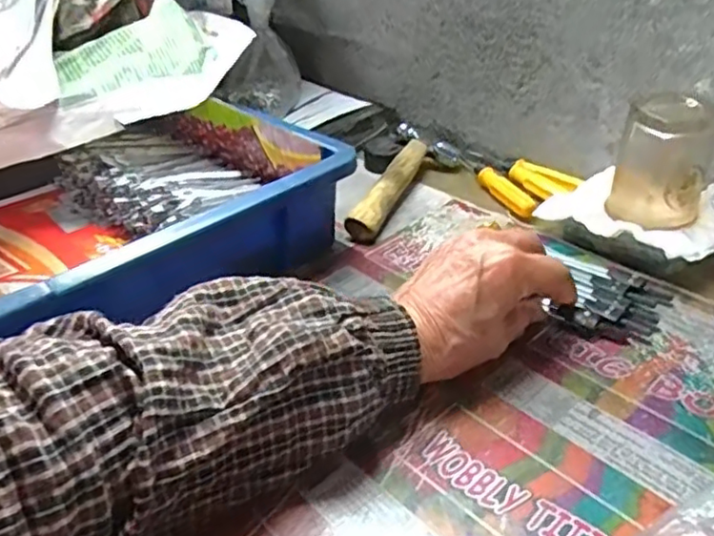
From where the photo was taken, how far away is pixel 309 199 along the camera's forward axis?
1.422 ft

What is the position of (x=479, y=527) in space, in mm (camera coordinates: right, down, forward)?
(54, 114, 277)

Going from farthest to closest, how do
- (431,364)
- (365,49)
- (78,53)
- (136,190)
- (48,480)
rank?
(365,49) → (78,53) → (136,190) → (431,364) → (48,480)

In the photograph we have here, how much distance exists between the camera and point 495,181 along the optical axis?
520 millimetres

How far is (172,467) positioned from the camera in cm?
23.9

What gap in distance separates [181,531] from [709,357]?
0.980ft

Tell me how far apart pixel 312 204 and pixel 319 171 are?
0.036m

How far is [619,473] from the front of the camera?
0.298 metres

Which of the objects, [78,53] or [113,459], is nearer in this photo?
[113,459]

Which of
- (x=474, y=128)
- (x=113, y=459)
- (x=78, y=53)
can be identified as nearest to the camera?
(x=113, y=459)

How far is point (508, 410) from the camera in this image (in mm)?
333

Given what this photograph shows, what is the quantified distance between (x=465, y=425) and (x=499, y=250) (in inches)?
3.65

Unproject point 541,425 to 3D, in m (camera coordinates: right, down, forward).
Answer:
(0.095, 0.081, 0.324)

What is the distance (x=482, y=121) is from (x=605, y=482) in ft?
1.179

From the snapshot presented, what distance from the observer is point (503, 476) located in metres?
0.299

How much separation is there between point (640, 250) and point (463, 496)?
22.3 cm

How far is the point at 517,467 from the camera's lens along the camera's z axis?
303 mm

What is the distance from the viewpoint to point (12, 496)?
0.671 ft

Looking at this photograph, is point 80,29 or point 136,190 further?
point 80,29

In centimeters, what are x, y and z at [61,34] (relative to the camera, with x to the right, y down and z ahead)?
(-27.5, -21.7, 58.9)

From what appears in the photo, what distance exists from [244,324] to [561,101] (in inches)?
13.59

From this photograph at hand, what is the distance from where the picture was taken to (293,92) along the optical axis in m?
0.631

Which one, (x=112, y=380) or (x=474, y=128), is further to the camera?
(x=474, y=128)
